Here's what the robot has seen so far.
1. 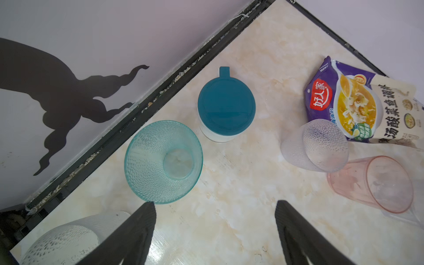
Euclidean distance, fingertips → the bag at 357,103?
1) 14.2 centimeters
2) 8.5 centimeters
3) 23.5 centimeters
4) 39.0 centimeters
4) 39.0 centimeters
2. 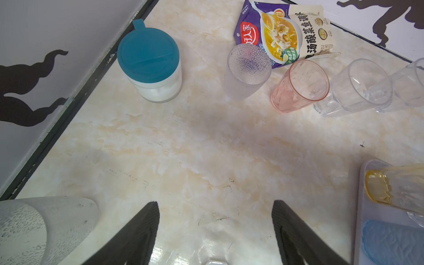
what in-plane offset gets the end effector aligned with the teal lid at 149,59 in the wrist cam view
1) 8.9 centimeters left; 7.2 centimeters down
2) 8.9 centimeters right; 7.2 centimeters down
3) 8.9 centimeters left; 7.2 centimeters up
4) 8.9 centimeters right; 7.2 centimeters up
3) 8.9 centimeters left; 7.2 centimeters up
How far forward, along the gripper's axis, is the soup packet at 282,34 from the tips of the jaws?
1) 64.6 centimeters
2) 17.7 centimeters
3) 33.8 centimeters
3) 33.8 centimeters
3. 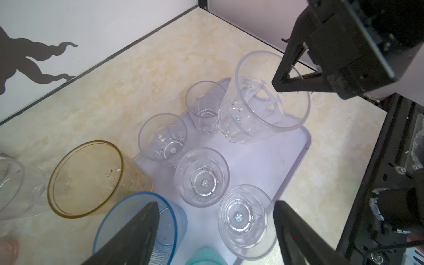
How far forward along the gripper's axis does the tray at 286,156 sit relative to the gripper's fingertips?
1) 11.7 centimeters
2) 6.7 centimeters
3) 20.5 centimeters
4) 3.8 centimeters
3) 20.5 centimeters
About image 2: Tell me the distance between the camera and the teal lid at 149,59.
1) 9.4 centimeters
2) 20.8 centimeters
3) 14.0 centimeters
2) 20.8 centimeters
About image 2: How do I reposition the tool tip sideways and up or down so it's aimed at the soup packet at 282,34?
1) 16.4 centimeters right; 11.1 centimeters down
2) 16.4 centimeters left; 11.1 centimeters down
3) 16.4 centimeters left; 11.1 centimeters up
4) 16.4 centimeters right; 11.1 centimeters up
4) 16.4 centimeters right; 11.1 centimeters up
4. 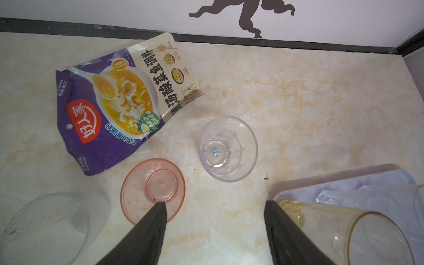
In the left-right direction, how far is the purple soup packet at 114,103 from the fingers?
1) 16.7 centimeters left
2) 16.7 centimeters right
1) 16.7 centimeters left
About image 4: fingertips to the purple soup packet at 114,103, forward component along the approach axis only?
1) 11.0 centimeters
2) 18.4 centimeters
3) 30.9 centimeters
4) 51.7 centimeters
2) 18.4 centimeters
